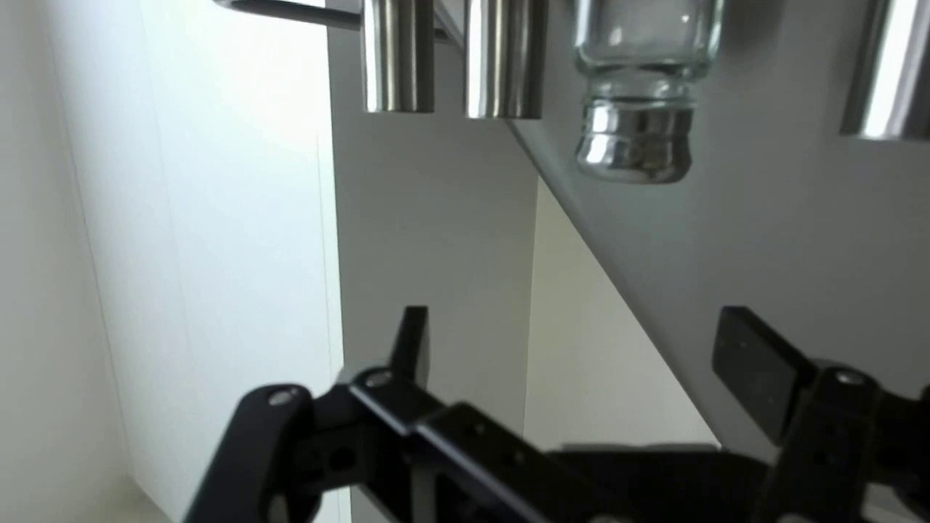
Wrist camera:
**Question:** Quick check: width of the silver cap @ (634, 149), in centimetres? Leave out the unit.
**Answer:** 3.2

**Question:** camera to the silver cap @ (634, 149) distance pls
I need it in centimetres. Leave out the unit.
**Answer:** 15.9

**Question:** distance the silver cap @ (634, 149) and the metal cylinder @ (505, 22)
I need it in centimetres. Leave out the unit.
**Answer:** 6.9

